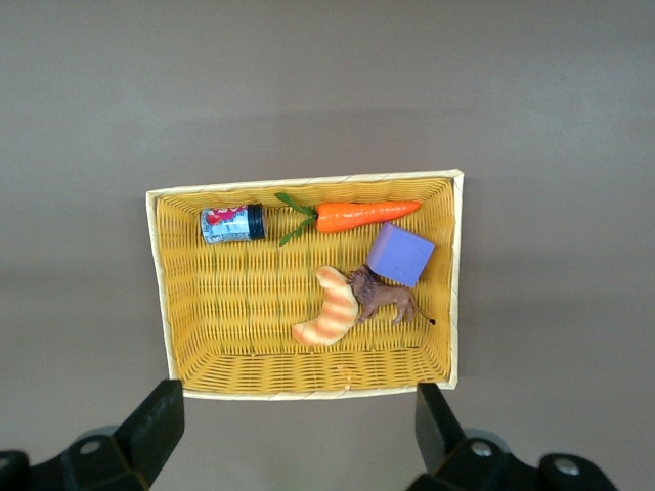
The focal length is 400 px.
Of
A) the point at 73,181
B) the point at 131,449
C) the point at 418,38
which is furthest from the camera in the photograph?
the point at 73,181

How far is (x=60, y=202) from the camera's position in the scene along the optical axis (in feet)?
1.81

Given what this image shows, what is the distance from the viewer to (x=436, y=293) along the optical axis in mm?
534

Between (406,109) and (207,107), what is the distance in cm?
26.6

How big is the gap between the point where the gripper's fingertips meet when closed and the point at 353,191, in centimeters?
36.3

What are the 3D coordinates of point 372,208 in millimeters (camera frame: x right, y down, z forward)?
(54, -51, 517)

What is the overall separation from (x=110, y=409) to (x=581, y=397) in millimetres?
720

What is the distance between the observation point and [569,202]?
21.38 inches

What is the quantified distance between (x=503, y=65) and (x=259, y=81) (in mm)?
320

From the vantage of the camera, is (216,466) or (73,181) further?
(216,466)

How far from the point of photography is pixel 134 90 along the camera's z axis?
52.4cm

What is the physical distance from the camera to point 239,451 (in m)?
0.61

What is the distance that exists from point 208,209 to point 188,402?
30.4cm

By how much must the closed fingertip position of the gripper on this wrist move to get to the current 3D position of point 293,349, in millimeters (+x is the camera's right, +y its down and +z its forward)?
(-44, 91, 420)

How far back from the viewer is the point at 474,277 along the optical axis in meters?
0.56

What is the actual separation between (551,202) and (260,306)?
1.419 ft

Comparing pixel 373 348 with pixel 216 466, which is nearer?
pixel 373 348

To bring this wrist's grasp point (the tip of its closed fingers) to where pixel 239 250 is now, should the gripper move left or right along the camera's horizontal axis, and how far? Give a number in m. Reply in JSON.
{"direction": "left", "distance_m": 0.115}

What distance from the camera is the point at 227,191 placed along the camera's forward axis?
48.4 cm

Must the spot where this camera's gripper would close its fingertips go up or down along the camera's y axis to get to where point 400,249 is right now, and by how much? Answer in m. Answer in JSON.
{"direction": "up", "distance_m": 0.057}

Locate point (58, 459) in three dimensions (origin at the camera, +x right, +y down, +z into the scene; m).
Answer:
(-0.070, 0.055, 0.102)

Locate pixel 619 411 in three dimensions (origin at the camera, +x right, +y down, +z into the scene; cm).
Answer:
(43.9, 25.0, 59.5)

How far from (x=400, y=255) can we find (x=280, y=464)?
387 mm

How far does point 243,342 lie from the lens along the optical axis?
58.3cm

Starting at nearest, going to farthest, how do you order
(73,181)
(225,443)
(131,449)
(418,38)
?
(131,449) < (418,38) < (73,181) < (225,443)

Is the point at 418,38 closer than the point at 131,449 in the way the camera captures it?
No

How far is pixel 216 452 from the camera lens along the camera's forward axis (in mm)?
611
